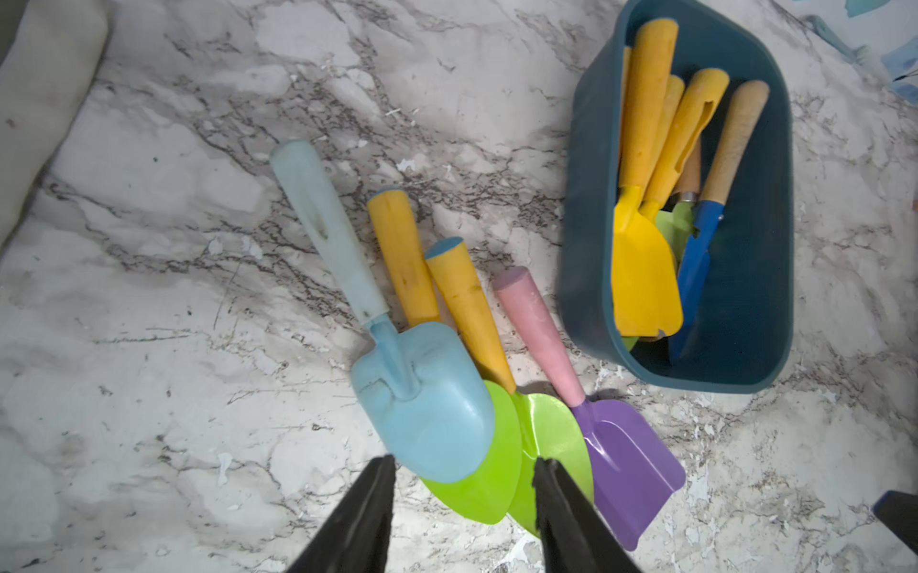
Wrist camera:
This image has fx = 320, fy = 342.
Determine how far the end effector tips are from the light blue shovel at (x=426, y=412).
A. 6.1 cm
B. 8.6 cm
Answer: B. 8.6 cm
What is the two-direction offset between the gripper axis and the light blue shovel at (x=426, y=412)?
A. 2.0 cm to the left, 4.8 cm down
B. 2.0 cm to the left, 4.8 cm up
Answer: A. 2.0 cm to the left, 4.8 cm down
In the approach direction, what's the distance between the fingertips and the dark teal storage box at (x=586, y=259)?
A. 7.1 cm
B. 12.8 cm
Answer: B. 12.8 cm
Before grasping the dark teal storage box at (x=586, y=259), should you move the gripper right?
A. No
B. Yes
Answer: B. Yes
